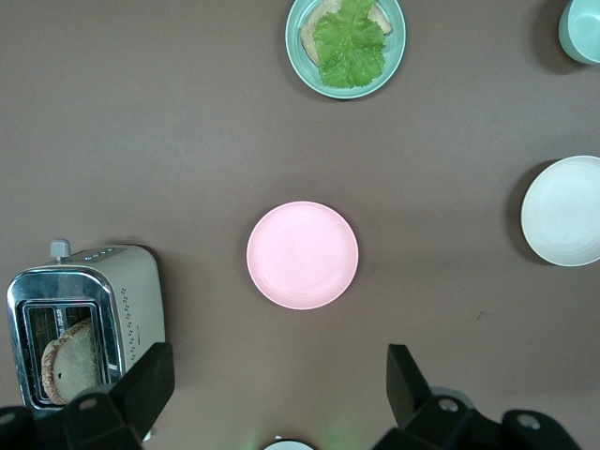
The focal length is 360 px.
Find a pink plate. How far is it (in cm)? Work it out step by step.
Location: (302, 256)
Edge pixels: (247, 255), (358, 255)
Apparent span = 358 - 247 = 111 px
Real span ≈ 20.2 cm
Depth = focal length × real span / apparent span = 360 × 20.2 / 111 = 65.5 cm
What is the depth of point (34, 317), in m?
0.517
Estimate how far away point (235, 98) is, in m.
0.633
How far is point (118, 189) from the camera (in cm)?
65.6
